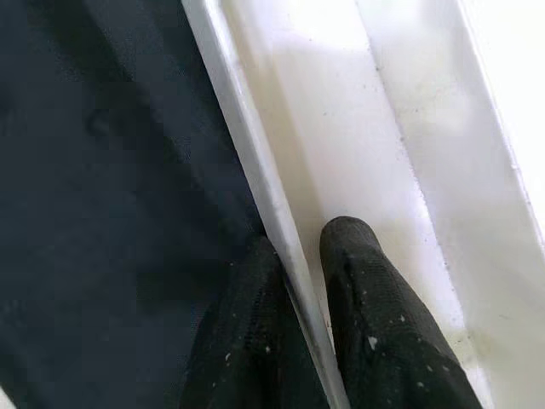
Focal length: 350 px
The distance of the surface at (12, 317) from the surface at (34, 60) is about 74 millimeters.
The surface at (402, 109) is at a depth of 119 millimeters.
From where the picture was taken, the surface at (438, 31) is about 102 millimeters away.
